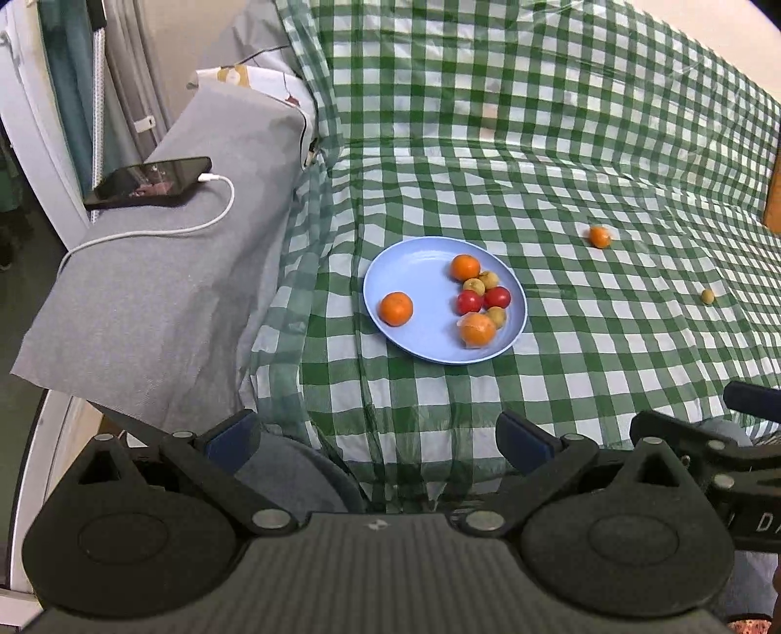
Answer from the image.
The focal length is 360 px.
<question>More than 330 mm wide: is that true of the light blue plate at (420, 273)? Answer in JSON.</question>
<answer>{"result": false}</answer>
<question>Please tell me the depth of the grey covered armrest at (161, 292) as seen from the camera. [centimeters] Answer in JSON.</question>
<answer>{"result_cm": 26.0}</answer>
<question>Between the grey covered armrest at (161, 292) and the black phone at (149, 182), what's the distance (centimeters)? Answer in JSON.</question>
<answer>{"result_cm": 14.6}</answer>
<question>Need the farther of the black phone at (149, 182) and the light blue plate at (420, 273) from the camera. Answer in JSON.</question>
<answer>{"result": "light blue plate"}</answer>
